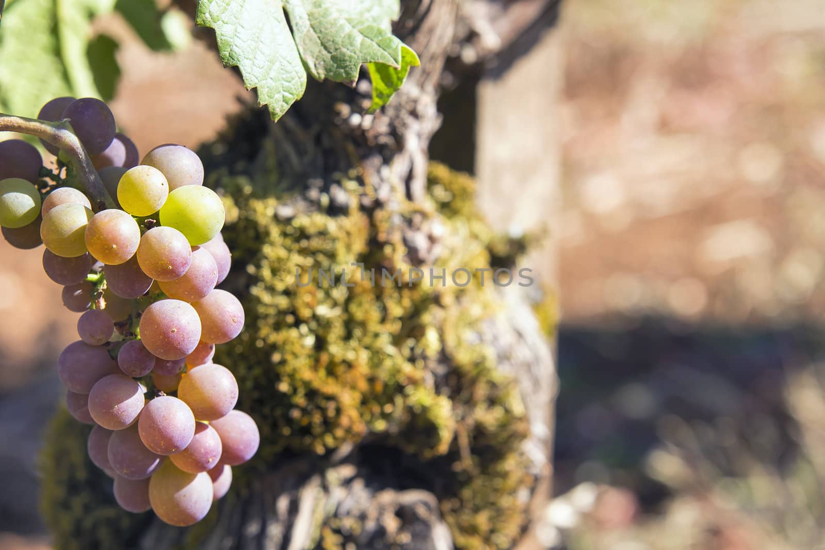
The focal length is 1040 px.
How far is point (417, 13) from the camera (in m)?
0.302
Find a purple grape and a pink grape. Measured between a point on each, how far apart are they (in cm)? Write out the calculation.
Purple grape: pixel (170, 329), depth: about 22.6 cm
Pink grape: pixel (180, 495), depth: about 24.3 cm
Difference across the image: about 4.0 cm
Depth difference = 24.3 - 22.6 = 1.7 cm
Straight-line distance = sqrt(difference across the image^2 + depth difference^2) = sqrt(4.0^2 + 1.7^2) = 4.3 cm
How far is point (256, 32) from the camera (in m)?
0.242
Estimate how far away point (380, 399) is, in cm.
32.7
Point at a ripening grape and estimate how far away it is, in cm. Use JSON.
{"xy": [194, 213], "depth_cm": 22.6}
